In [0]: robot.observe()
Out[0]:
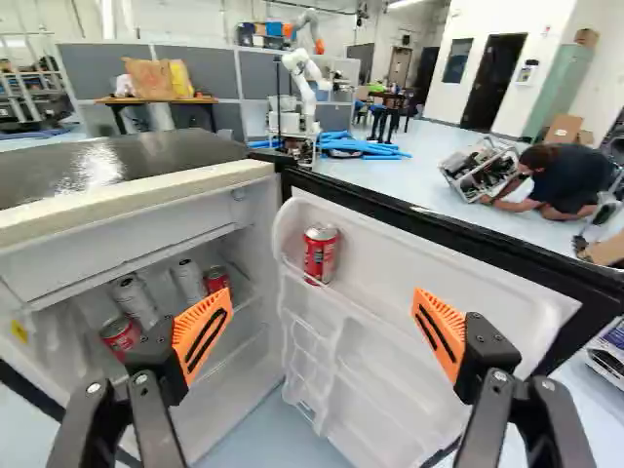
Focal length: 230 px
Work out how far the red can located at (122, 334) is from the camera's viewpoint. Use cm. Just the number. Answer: 46.1
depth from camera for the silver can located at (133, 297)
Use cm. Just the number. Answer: 48.8
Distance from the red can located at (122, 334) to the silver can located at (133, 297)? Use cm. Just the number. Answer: 7.4
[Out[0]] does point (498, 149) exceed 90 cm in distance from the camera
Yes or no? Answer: Yes
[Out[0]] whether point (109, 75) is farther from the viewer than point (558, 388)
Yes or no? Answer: Yes
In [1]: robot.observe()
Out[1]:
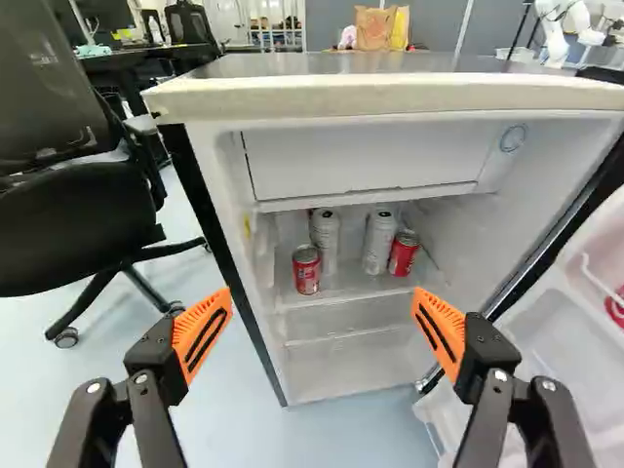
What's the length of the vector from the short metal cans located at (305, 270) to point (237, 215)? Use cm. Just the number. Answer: 23.2
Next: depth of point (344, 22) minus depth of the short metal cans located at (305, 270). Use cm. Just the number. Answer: 174.4
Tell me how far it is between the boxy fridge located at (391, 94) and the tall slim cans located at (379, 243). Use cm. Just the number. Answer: 33.7
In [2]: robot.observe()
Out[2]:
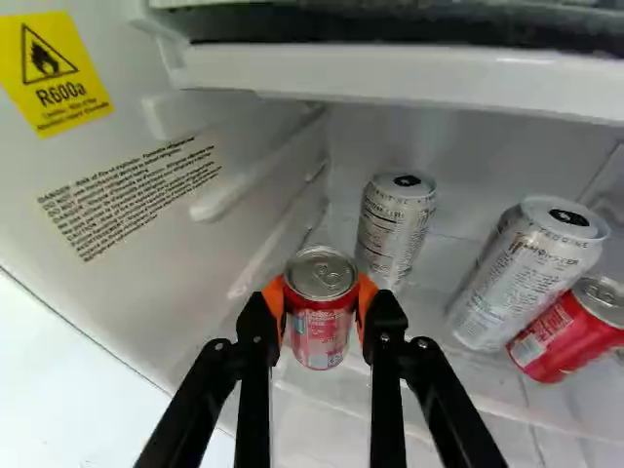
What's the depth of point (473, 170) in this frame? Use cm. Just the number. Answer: 33.6
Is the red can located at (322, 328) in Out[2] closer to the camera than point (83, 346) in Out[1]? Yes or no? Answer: Yes
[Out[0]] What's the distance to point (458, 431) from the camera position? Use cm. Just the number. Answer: 32.4
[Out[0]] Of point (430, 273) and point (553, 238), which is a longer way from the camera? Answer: point (553, 238)
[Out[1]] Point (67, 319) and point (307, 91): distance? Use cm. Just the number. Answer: 116.5
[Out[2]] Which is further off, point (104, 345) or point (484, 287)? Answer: point (484, 287)
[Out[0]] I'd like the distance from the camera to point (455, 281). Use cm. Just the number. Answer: 28.1
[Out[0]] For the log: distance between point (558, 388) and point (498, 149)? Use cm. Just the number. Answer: 263.8
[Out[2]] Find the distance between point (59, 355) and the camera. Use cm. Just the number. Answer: 11.3
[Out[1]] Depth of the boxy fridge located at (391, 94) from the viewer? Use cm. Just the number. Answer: 17.8
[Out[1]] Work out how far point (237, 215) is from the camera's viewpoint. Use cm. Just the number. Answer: 25.3
